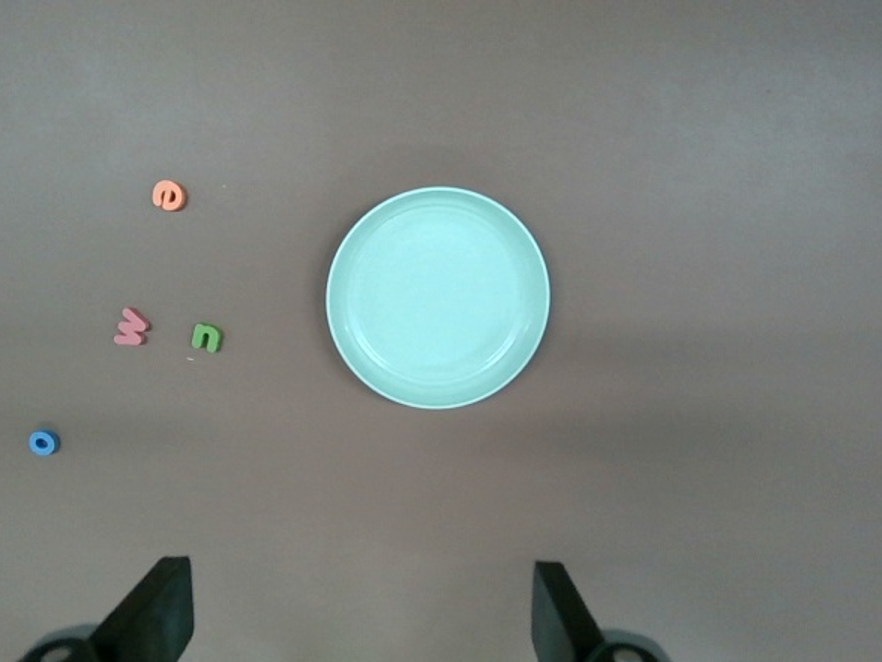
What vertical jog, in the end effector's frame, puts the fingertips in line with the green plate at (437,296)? It's 7.7 centimeters up in the gripper's frame.
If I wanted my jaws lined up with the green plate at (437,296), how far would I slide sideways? Just about 4.3 centimeters to the right.
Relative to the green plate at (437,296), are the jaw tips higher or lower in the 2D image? The jaw tips are lower in the 2D image.
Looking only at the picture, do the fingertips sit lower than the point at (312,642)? No.
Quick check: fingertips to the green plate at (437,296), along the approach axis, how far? That'd be 38.2 centimeters.
